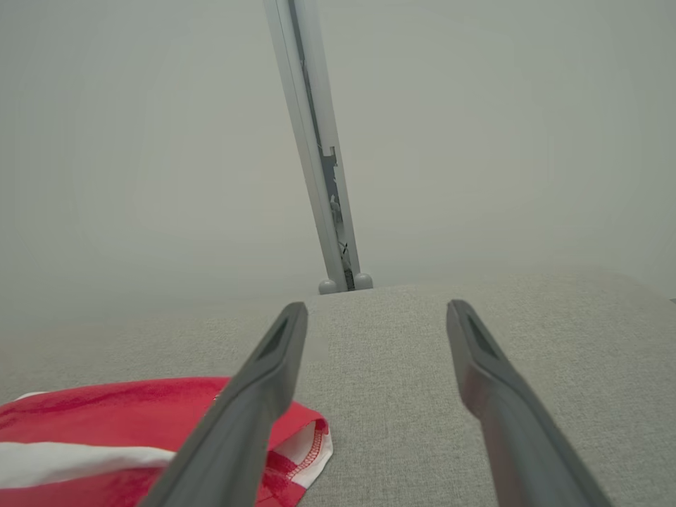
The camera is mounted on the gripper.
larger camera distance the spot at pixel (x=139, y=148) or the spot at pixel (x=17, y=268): The spot at pixel (x=17, y=268).
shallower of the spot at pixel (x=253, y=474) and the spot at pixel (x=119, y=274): The spot at pixel (x=253, y=474).
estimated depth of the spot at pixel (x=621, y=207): 24.9 inches.
